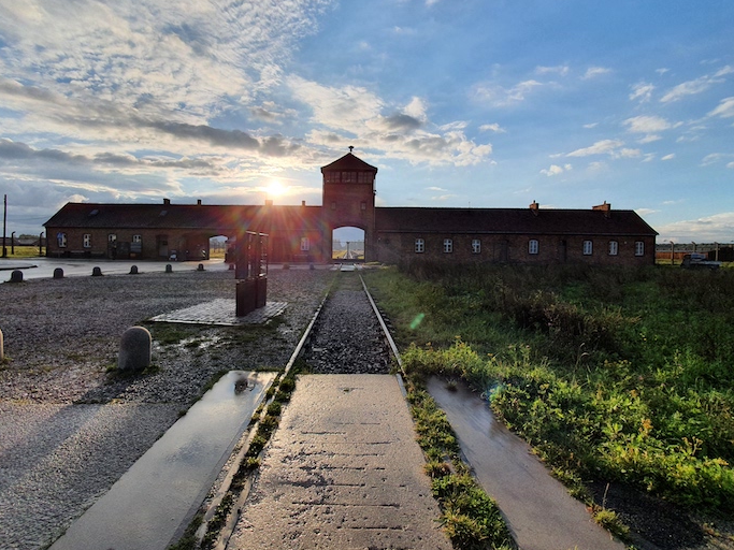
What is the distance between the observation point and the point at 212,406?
459 cm

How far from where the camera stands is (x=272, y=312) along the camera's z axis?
10933 mm

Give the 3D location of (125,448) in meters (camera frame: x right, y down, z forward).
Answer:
(-2.19, 1.57, 3.62)

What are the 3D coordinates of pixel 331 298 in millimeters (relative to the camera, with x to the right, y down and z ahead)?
(-1306, 825, 14678)

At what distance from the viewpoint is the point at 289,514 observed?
2799 millimetres

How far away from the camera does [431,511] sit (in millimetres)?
2879

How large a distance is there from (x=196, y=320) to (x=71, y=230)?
4311cm

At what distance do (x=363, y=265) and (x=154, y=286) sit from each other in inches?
818

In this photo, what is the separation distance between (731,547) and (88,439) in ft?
16.6

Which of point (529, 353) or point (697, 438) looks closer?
point (697, 438)

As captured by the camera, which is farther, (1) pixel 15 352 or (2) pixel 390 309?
(2) pixel 390 309

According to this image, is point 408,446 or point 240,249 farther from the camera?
point 240,249

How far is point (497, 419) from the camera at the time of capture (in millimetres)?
4617

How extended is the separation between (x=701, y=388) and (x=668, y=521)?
3594 millimetres

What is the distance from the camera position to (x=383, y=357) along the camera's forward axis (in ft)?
23.1

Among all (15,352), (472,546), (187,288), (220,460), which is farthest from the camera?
(187,288)

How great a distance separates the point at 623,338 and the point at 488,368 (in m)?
3.79

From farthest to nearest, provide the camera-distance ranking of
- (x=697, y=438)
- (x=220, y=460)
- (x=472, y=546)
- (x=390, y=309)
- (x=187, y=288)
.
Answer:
(x=187, y=288), (x=390, y=309), (x=697, y=438), (x=220, y=460), (x=472, y=546)

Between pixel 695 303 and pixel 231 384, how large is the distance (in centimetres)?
1178

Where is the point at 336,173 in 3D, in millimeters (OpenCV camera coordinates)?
(-2975, -9864, 39016)

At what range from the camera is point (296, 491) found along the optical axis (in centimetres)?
305

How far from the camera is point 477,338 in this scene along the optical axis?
8.10 m

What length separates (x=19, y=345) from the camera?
701 centimetres
